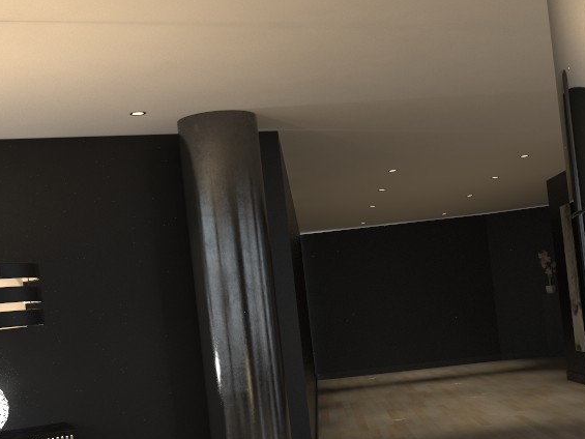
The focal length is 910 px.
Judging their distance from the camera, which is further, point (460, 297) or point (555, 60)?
point (460, 297)

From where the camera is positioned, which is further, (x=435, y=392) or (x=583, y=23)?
(x=435, y=392)

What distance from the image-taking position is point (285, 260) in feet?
22.8

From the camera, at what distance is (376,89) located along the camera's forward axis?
607 centimetres

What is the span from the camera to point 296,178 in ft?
32.0

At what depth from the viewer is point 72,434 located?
18.5ft

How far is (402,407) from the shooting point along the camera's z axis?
36.8 feet

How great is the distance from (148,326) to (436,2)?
10.6 feet

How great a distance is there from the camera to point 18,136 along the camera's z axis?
20.7ft

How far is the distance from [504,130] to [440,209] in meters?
7.00

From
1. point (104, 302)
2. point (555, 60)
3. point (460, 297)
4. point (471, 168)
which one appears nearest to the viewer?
point (555, 60)

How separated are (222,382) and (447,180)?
6.02 m

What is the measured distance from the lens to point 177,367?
655cm

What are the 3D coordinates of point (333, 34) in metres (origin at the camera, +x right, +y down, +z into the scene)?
(0.21, -0.94, 4.76)

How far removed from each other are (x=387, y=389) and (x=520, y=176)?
392 cm

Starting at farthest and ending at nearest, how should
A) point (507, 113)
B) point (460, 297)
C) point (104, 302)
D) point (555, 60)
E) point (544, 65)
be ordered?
point (460, 297) > point (507, 113) > point (104, 302) > point (544, 65) > point (555, 60)

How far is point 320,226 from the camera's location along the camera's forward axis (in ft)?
51.8

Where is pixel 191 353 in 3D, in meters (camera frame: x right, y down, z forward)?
(-0.74, 0.97, 6.59)

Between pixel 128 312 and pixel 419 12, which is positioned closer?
pixel 419 12

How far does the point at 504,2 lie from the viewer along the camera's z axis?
454 cm

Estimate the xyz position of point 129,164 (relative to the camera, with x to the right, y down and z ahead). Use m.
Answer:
(-1.16, -0.39, 6.62)

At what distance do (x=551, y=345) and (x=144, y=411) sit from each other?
1135 cm

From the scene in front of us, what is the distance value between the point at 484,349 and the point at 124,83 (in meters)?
12.7
